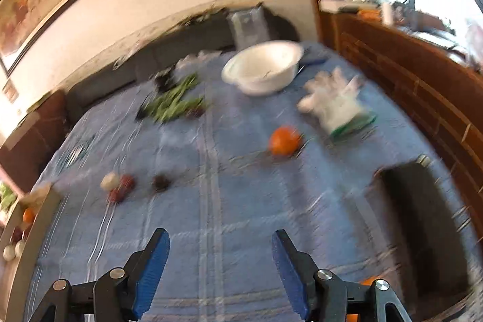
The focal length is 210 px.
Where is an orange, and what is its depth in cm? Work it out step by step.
Pixel: (285, 141)
Edges: (269, 140), (301, 141)
Apparent size = sqrt((301 - 269)**2 + (141 - 140)**2) = 32 px
Real size ~ 3.7 cm
Depth = focal length * real size / apparent size = 210 * 3.7 / 32 = 24.3 cm
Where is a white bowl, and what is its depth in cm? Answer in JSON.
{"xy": [263, 69], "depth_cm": 38.0}
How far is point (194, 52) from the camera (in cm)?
114.3
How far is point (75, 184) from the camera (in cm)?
36.2
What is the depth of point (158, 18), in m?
1.15
